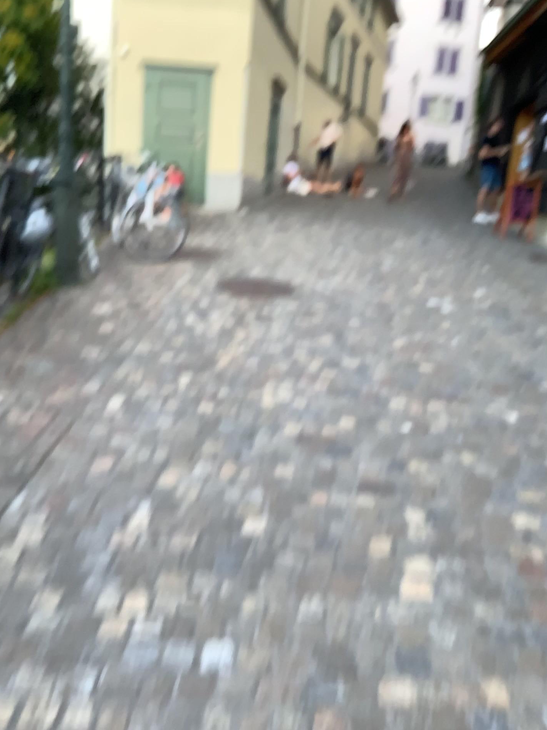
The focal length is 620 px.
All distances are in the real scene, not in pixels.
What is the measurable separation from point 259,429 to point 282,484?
0.52m

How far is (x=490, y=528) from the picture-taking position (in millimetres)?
2381

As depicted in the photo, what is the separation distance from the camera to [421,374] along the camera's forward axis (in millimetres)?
4033

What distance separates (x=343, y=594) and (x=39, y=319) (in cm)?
335

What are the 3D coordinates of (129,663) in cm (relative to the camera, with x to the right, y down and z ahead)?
(-38, 79, 166)

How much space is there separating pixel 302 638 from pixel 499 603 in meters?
0.66

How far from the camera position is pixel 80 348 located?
400 centimetres

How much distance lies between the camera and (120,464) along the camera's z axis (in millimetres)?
2660

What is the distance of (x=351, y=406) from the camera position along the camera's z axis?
11.3ft

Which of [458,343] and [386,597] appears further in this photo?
[458,343]

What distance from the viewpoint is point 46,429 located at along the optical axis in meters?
2.93

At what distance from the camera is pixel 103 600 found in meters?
1.88

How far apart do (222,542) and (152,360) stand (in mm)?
1897

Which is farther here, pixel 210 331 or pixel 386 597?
pixel 210 331

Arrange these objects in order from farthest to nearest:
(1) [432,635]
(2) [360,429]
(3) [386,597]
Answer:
1. (2) [360,429]
2. (3) [386,597]
3. (1) [432,635]

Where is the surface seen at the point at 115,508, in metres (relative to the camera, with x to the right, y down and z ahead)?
(-0.59, 0.54, 2.35)

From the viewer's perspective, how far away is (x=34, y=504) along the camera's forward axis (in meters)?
2.34

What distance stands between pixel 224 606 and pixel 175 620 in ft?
0.51

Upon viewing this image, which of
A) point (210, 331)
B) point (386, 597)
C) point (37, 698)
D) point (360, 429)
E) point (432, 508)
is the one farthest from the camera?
point (210, 331)

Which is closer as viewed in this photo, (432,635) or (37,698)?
(37,698)

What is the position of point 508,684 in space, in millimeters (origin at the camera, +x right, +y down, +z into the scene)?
(623, 848, 1671)

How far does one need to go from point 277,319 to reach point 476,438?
219 cm

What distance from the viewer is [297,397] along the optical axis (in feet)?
11.5
